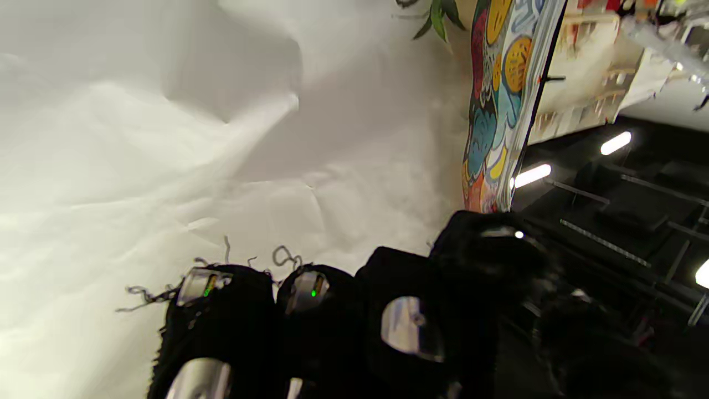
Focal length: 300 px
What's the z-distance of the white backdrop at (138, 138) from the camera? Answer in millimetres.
526
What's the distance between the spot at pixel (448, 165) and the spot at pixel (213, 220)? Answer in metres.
0.754
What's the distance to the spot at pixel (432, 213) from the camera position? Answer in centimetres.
105.4
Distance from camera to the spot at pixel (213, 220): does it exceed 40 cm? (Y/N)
Y
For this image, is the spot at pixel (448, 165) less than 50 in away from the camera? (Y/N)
Y
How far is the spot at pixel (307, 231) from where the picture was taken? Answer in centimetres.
80.4
